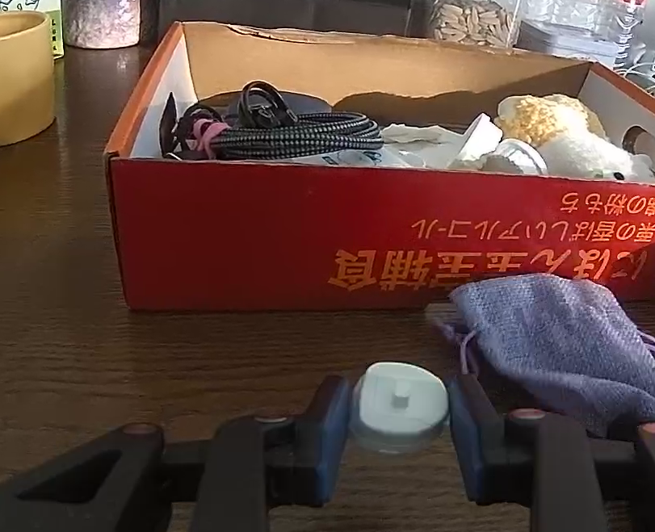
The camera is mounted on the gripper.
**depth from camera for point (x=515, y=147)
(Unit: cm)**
Depth: 33.6 cm.

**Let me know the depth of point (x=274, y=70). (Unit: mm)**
That's 422 mm.

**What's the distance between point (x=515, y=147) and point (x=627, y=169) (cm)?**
Looks like 6.8 cm.

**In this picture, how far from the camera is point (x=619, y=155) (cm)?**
About 32.1 cm.

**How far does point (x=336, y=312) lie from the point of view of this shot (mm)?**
Maybe 263 mm.

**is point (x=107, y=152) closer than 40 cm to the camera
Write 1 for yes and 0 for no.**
1

